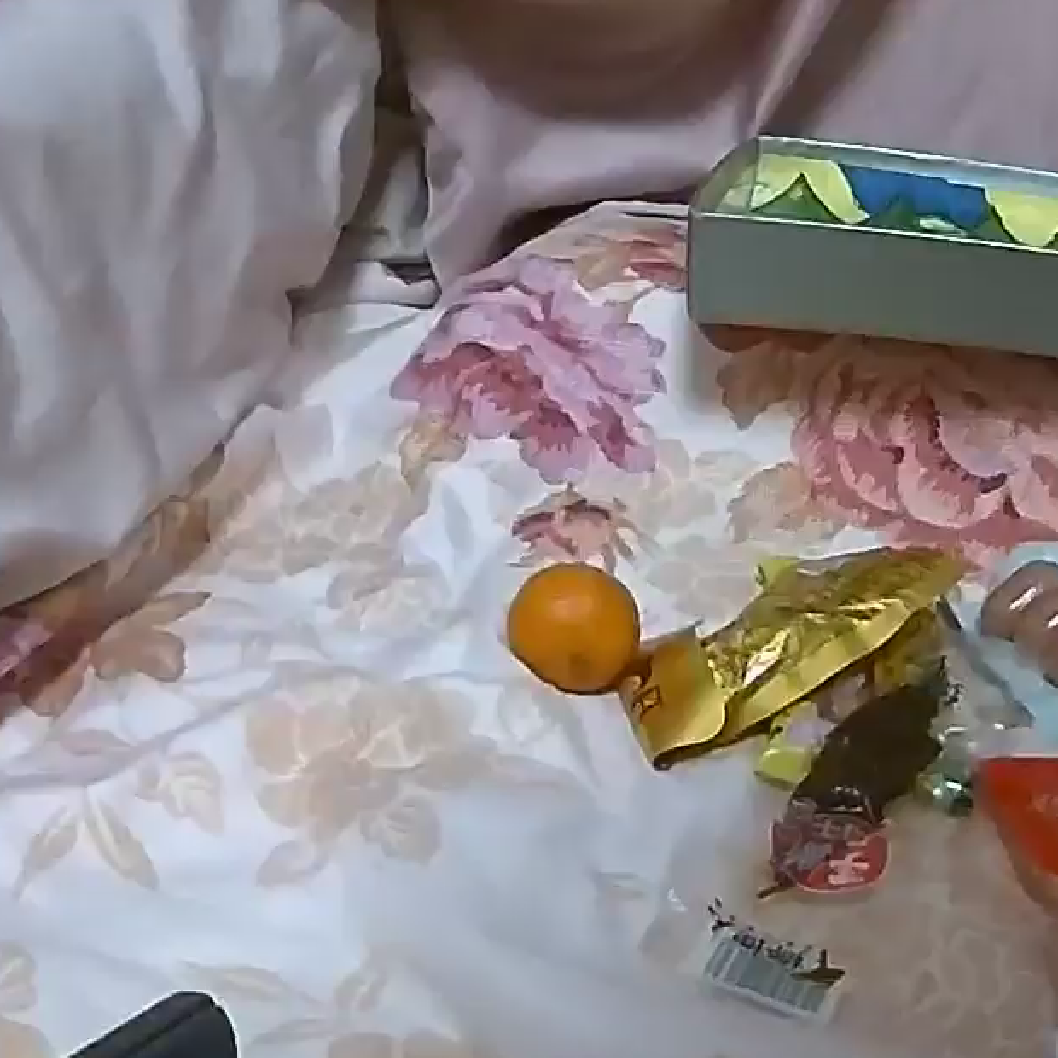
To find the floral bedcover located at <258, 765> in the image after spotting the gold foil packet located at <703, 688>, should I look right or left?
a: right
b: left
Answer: b
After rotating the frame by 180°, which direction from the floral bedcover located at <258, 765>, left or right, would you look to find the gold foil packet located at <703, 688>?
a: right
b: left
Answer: b
